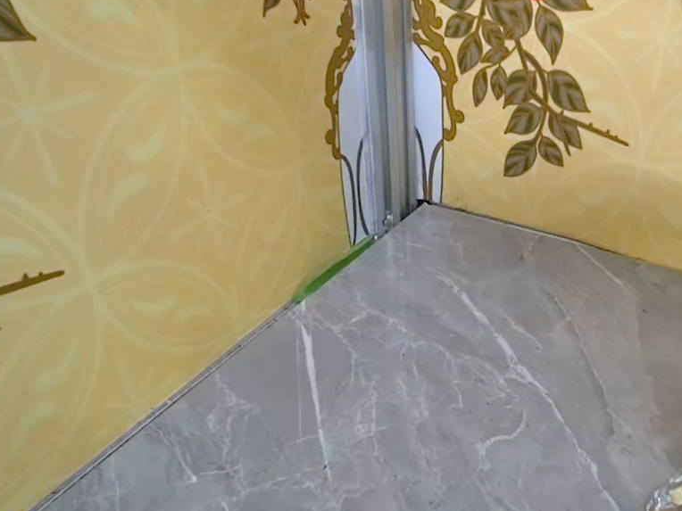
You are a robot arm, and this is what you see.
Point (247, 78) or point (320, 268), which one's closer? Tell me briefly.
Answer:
Point (247, 78), by the look of it.
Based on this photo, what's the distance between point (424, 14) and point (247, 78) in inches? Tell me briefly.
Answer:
About 7.1 inches.
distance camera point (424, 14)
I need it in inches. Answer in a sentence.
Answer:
It's 21.1 inches away.
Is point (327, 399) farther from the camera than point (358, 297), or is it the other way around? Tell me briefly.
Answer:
Looks like point (358, 297).
